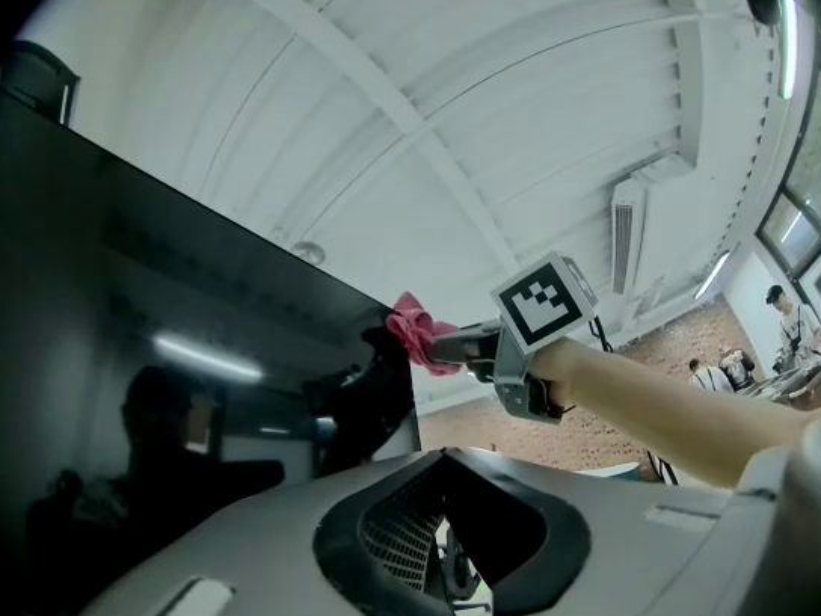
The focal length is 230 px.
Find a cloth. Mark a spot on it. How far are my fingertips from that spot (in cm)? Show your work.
Where the fingertips would meet: at (451, 432), depth ≈ 11.0 cm
Cloth: at (409, 320), depth ≈ 27.0 cm
Ahead = object depth − fingertip depth = 27.0 − 11.0 = 16.0 cm
Right of the fingertips ≈ -3.9 cm
Down from the fingertips ≈ -6.1 cm
Total distance = √(ahead² + right² + down²) = √(16.0² + (-3.9)² + (-6.1)²) = 17.6 cm
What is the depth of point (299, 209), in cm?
120.0
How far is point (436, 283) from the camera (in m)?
2.029
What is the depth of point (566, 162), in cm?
114.7
